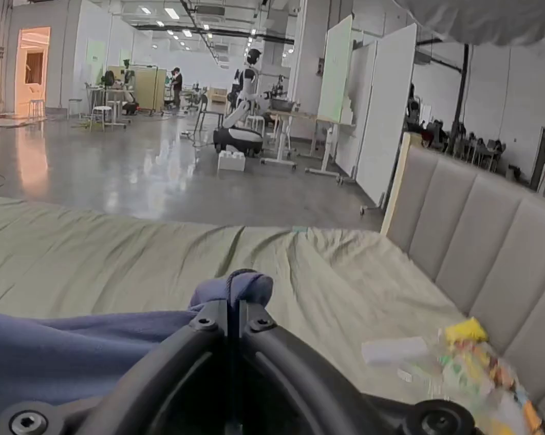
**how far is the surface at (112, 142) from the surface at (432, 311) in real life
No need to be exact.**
15 ft

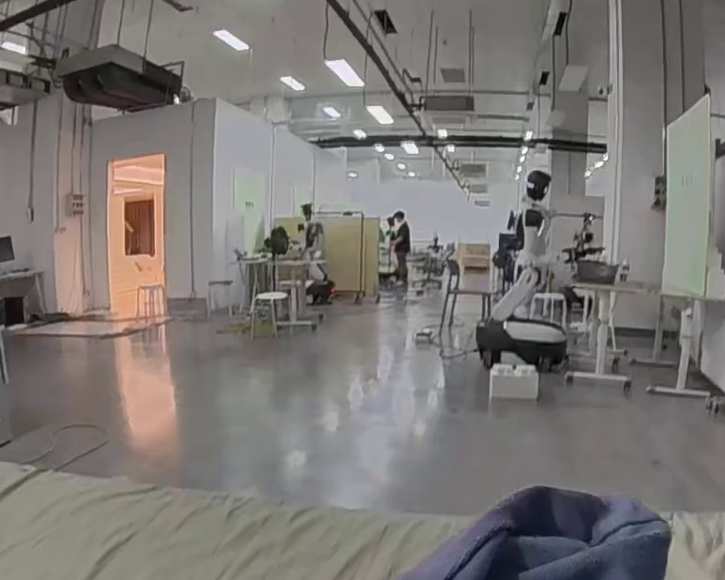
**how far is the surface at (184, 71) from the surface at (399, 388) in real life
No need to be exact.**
21 ft

